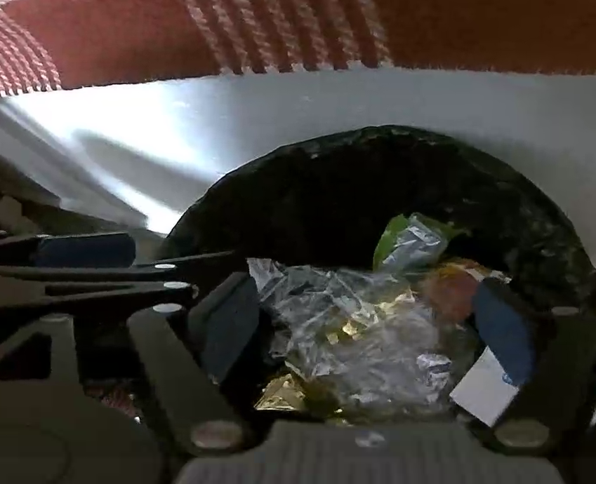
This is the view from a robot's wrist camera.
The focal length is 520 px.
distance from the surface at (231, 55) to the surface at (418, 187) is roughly 0.181 m
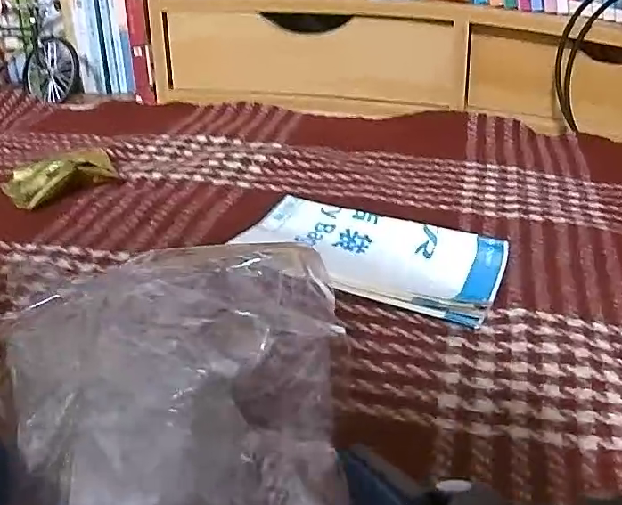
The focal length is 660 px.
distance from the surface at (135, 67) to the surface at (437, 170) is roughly 0.296 m
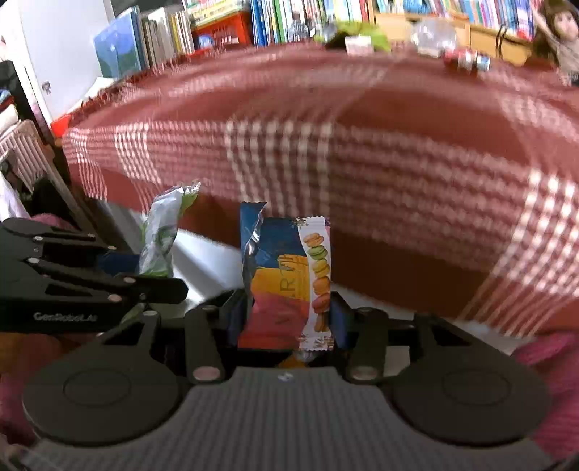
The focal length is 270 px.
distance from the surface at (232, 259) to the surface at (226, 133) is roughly 0.290 m
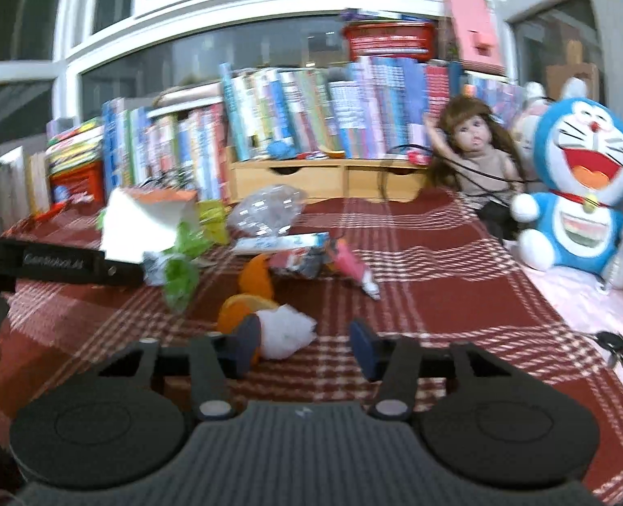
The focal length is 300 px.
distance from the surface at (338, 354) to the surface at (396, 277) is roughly 0.130 m
